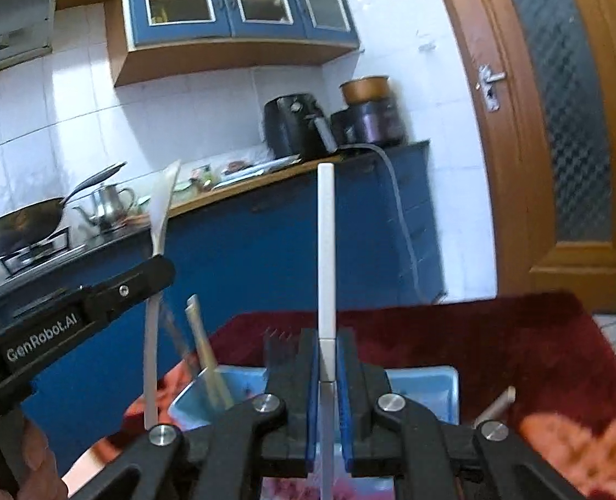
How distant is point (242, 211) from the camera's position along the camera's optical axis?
86.0 cm

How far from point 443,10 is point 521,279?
1.200m

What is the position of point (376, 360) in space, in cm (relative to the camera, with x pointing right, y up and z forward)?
(7.9, -12.8, 37.3)

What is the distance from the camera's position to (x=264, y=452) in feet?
0.219

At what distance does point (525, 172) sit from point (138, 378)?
1.415 metres

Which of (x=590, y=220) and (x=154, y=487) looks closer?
(x=154, y=487)

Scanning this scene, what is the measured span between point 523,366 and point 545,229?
42.81 inches

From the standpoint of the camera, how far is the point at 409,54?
128.5cm

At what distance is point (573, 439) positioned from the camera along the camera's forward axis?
17.3 centimetres

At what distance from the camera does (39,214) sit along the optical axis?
642 mm

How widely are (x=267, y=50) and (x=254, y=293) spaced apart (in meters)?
0.982

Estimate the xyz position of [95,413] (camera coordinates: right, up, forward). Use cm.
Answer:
(-50.7, -38.2, 61.1)

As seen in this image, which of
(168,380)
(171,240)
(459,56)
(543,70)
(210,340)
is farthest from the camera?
(459,56)

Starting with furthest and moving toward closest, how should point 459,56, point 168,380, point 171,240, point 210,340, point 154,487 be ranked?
point 459,56 → point 171,240 → point 210,340 → point 168,380 → point 154,487

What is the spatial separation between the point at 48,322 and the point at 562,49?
4.703 feet

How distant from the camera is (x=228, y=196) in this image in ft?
2.554

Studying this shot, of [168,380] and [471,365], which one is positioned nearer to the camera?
[471,365]

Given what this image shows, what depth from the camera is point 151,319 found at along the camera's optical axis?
18.8 centimetres

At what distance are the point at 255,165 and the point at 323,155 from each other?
0.297 m

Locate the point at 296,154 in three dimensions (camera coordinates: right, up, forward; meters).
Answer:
(-0.044, 0.349, 1.202)

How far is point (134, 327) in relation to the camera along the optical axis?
27.08 inches

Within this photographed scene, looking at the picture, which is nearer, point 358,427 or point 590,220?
point 358,427

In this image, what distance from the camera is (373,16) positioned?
131.3 centimetres
